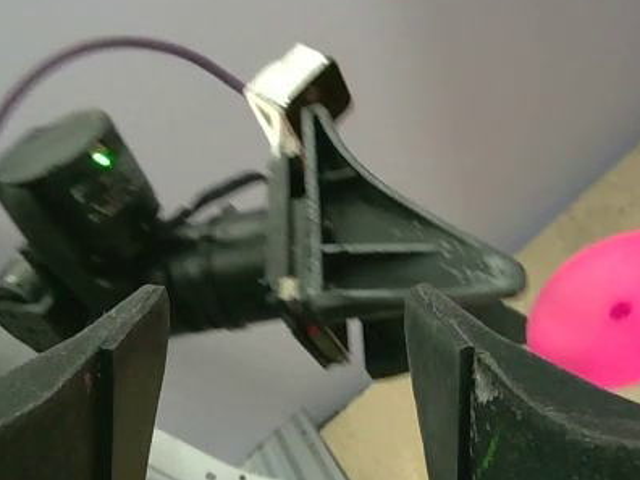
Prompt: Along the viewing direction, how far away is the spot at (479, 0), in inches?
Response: That's 31.0 inches.

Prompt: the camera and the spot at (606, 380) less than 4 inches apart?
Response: No

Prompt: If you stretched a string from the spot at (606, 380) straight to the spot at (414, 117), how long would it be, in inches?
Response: roughly 23.7 inches

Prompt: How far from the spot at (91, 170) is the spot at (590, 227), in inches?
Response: roughly 27.3 inches

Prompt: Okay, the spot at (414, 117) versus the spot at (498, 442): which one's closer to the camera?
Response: The spot at (498, 442) is in front.

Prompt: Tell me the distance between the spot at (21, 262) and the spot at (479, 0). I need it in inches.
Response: The distance is about 25.7 inches.

